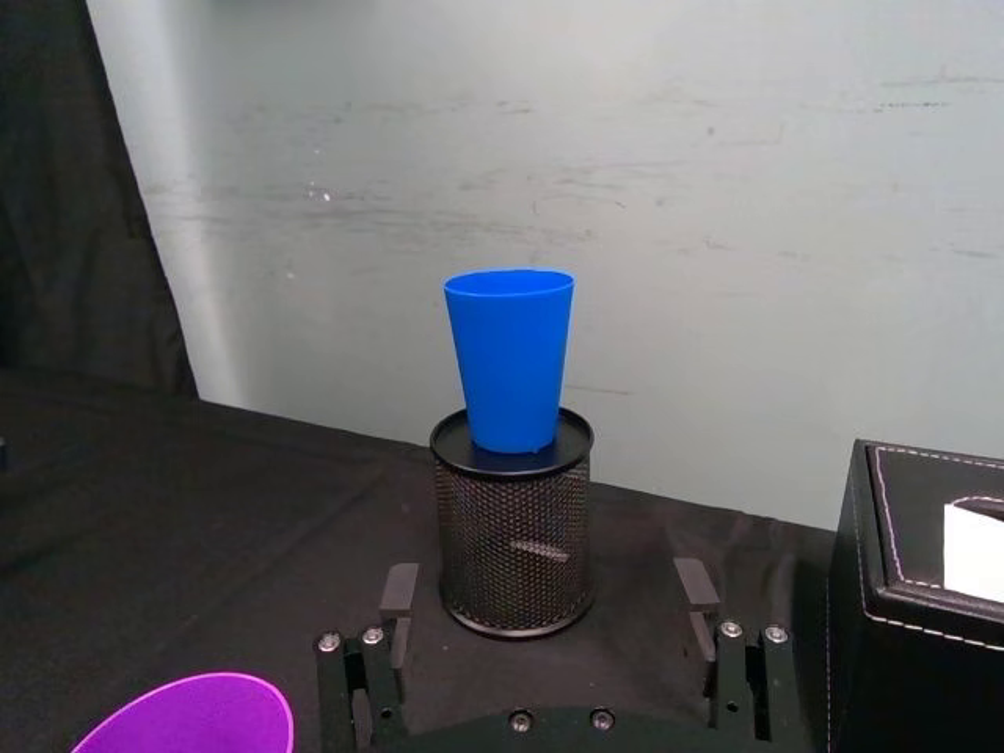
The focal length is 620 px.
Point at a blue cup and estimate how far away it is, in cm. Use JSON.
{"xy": [510, 314], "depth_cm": 27.0}
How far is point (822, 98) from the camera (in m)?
0.568
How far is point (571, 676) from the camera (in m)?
0.292
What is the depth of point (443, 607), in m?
0.339
